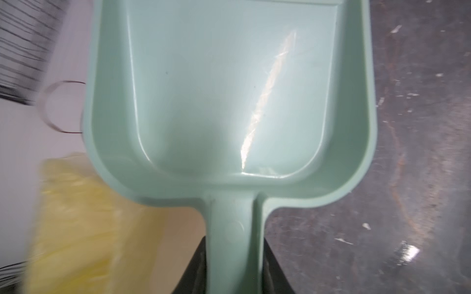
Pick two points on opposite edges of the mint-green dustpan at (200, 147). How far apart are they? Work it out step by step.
Real span ≈ 13.5 cm
Edges: (85, 147), (375, 147)
Span in the image = 375 - 85 = 290 px
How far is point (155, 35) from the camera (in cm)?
10.8
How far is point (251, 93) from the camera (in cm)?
11.3
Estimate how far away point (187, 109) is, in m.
0.113
